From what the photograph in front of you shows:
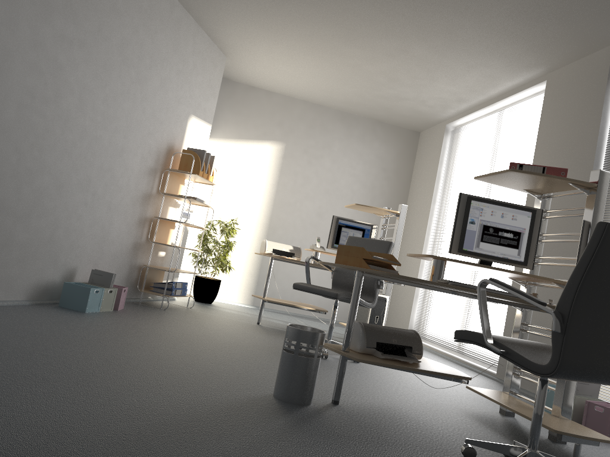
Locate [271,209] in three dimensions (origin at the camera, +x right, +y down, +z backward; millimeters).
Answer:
(-466, -268, -7320)

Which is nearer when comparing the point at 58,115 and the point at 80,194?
the point at 58,115

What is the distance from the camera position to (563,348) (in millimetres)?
1908

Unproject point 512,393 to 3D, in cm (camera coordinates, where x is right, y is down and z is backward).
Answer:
(133, 106, -339)

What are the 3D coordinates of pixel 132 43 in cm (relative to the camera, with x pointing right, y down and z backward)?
(-150, -162, -461)

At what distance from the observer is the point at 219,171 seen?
23.5 ft

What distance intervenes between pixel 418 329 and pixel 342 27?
380 centimetres

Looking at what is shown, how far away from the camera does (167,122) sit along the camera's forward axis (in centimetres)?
538

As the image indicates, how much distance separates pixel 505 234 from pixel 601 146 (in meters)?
1.81

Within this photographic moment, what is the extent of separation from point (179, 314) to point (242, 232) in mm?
2327

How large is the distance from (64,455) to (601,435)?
2.51 m

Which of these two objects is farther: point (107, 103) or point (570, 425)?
point (107, 103)

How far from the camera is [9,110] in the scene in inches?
137

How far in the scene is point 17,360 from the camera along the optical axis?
241cm

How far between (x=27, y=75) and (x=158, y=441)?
2860mm

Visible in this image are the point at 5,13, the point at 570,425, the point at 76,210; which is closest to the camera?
the point at 570,425

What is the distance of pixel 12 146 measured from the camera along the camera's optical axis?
3.55 metres

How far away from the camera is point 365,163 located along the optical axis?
766 centimetres

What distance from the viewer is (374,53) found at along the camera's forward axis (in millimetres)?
5467

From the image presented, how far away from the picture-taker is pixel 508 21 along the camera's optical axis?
4.35m

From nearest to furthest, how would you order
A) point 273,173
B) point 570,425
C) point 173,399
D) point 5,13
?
point 173,399 < point 570,425 < point 5,13 < point 273,173

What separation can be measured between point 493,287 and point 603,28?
2.52m

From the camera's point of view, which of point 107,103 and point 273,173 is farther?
point 273,173
